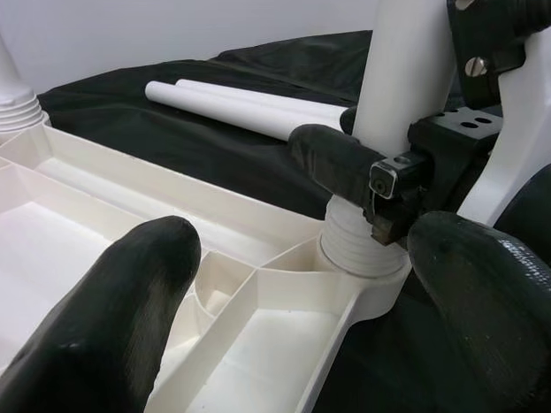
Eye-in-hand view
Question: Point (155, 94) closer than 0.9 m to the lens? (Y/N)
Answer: Y

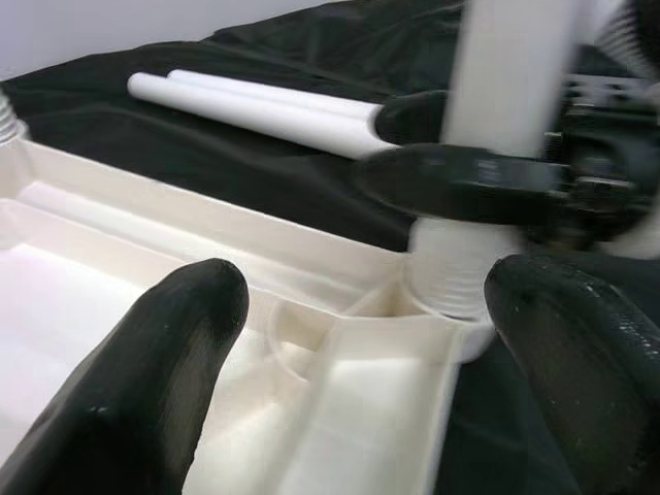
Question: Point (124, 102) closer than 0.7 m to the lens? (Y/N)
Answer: Y

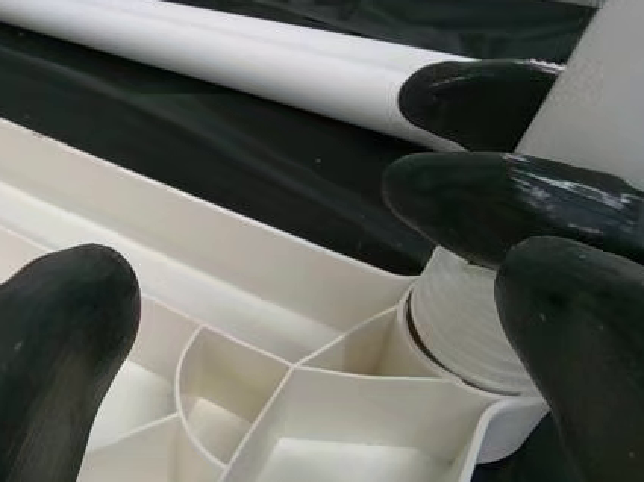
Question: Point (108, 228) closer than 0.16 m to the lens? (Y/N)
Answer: N

